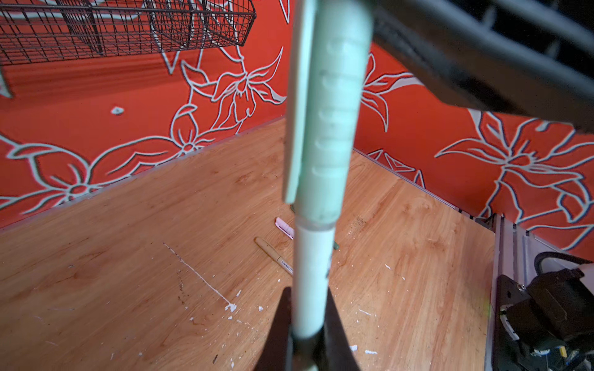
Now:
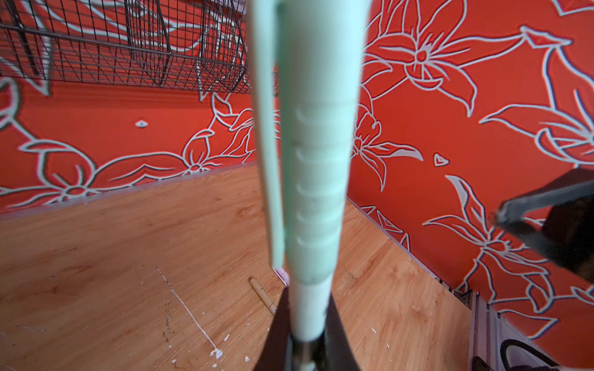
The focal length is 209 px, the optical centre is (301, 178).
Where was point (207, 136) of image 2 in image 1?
[190, 112]
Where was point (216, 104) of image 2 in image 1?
[188, 74]
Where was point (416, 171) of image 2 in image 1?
[419, 100]
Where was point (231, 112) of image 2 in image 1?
[208, 80]
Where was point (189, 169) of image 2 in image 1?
[183, 149]
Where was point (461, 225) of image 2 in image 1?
[477, 147]
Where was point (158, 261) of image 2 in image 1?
[164, 237]
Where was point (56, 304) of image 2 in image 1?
[79, 287]
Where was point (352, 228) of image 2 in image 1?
[358, 174]
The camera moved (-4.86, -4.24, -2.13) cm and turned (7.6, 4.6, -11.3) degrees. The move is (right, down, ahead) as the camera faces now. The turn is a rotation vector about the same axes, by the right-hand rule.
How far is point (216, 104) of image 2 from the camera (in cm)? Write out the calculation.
In image 1: (188, 74)
Lens distortion: small, but non-square pixels can throw off triangulation
Estimated depth ~ 51.9 cm
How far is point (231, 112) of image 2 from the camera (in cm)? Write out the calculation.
In image 1: (208, 80)
Lens distortion: small, but non-square pixels can throw off triangulation
Estimated depth ~ 56.5 cm
